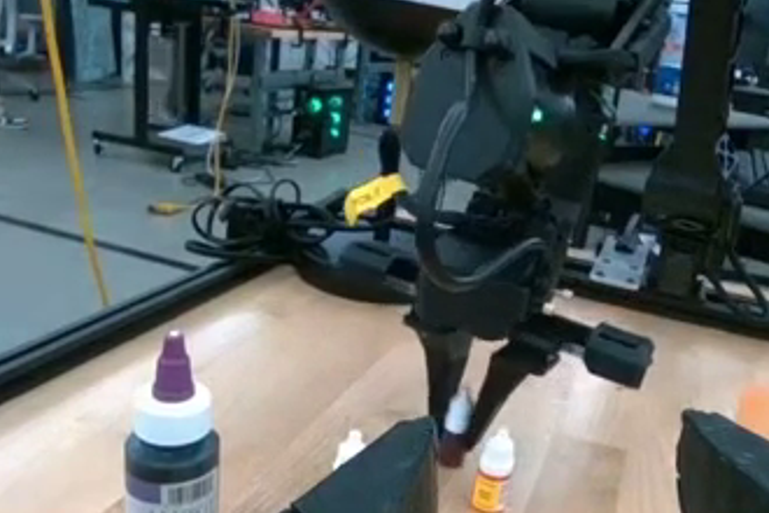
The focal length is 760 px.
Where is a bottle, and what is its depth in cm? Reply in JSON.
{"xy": [173, 453], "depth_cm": 27.7}
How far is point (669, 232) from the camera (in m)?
0.751
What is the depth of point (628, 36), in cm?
37.1
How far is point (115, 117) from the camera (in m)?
4.732
